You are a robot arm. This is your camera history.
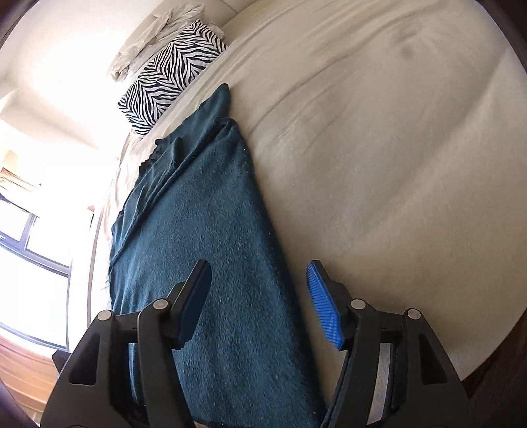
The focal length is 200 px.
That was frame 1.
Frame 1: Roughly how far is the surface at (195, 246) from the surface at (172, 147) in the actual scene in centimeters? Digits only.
25
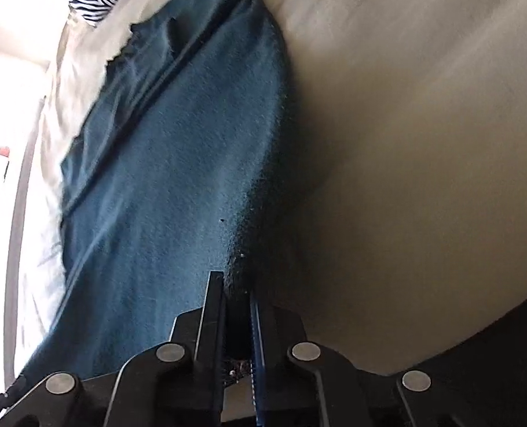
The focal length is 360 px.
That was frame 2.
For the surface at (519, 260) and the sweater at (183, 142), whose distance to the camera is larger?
sweater at (183, 142)
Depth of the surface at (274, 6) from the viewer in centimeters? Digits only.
30
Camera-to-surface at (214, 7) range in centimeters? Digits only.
36
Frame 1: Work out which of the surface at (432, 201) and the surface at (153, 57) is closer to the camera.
surface at (432, 201)
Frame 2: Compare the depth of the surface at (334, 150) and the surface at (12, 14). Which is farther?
surface at (12, 14)
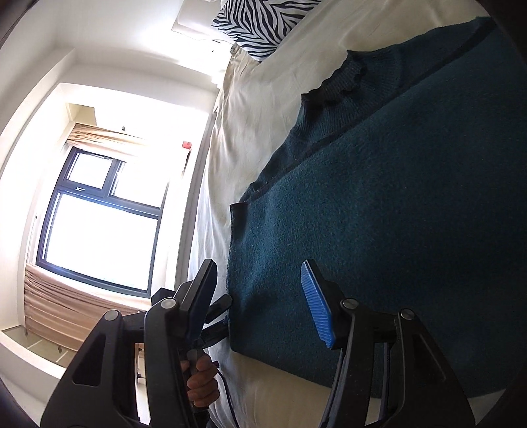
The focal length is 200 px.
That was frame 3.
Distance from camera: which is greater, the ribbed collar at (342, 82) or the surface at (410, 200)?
ribbed collar at (342, 82)
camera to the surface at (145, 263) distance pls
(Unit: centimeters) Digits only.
219
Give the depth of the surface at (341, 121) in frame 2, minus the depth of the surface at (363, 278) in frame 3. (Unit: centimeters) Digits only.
9
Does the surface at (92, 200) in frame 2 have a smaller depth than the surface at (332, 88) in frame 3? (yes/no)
No
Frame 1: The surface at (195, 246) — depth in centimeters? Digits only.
22
